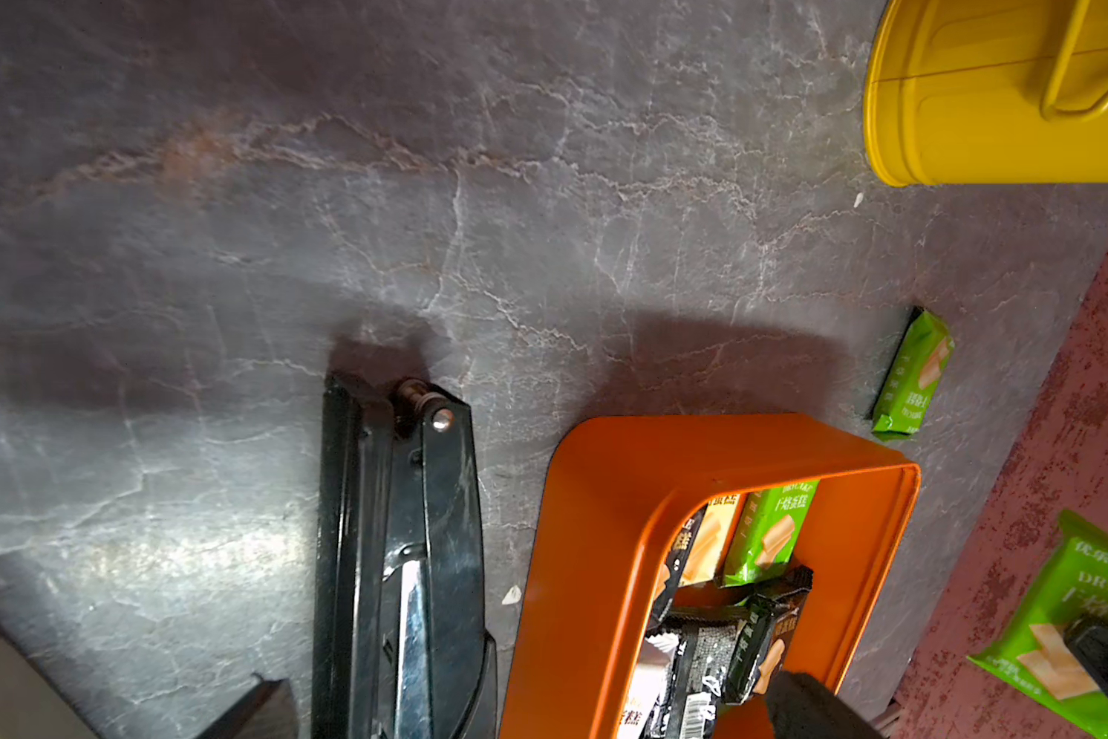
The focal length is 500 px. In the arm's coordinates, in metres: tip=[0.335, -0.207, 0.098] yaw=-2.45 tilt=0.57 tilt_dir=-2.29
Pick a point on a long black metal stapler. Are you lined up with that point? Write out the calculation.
Long black metal stapler: pixel (403, 667)
Going straight down, the gripper lands at: (422, 536)
Offset right in the picture ≈ -0.009 m
Offset up in the picture ≈ -0.043 m
Picture right, in the arm's axes = (cos(yaw), sin(yaw)) = (cos(-2.45), sin(-2.45)) = (-0.770, -0.638)
Picture up, in the arm's axes = (-sin(yaw), cos(yaw)) = (0.638, -0.770)
Move = offset right * picture right + offset up * picture up = -0.009 * (-0.770, -0.638) + (-0.043) * (0.638, -0.770) = (-0.021, 0.039) m
Goal = tip + move = (0.335, -0.207) + (-0.021, 0.039) = (0.314, -0.168) m
Length of the move = sqrt((-0.021)^2 + 0.039^2) = 0.044 m
Lined up (within 0.02 m)? 0.044 >= 0.02, so no
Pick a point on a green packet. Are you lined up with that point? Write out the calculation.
Green packet: pixel (1097, 580)
Going straight down, the gripper lands at: (422, 536)
Offset right in the picture ≈ 0.242 m
Offset up in the picture ≈ -0.050 m
Picture right, in the arm's axes = (cos(yaw), sin(yaw)) = (cos(-2.45), sin(-2.45)) = (-0.770, -0.638)
Picture up, in the arm's axes = (-sin(yaw), cos(yaw)) = (0.638, -0.770)
Move = offset right * picture right + offset up * picture up = 0.242 * (-0.770, -0.638) + (-0.050) * (0.638, -0.770) = (-0.218, -0.116) m
Goal = tip + move = (0.335, -0.207) + (-0.218, -0.116) = (0.117, -0.323) m
Length of the move = sqrt((-0.218)^2 + (-0.116)^2) = 0.247 m
Lined up (within 0.02 m)? 0.247 >= 0.02, so no
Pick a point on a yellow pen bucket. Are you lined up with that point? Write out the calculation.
Yellow pen bucket: pixel (1032, 79)
Going straight down, the gripper lands at: (422, 536)
Offset right in the picture ≈ 0.219 m
Offset up in the picture ≈ 0.121 m
Picture right, in the arm's axes = (cos(yaw), sin(yaw)) = (cos(-2.45), sin(-2.45)) = (-0.770, -0.638)
Picture up, in the arm's axes = (-sin(yaw), cos(yaw)) = (0.638, -0.770)
Move = offset right * picture right + offset up * picture up = 0.219 * (-0.770, -0.638) + 0.121 * (0.638, -0.770) = (-0.091, -0.233) m
Goal = tip + move = (0.335, -0.207) + (-0.091, -0.233) = (0.244, -0.440) m
Length of the move = sqrt((-0.091)^2 + (-0.233)^2) = 0.250 m
Lined up (within 0.02 m)? 0.250 >= 0.02, so no
